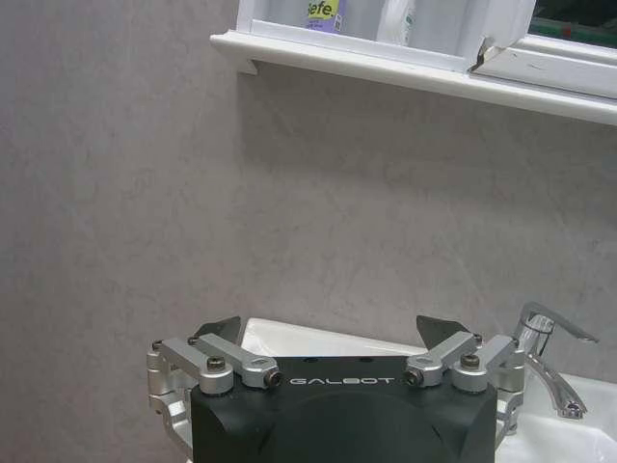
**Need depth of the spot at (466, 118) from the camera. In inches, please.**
21.2

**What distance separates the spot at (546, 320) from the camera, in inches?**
19.3

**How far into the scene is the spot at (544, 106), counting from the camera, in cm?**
43.0

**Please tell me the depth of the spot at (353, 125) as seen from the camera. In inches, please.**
21.6

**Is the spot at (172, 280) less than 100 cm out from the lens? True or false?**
true

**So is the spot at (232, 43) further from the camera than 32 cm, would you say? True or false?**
true

